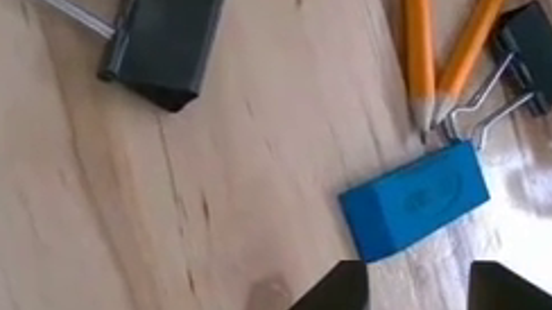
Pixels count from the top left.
For a two-finger grasp, how wide is the small blue eraser in inches?
=> 0.8in
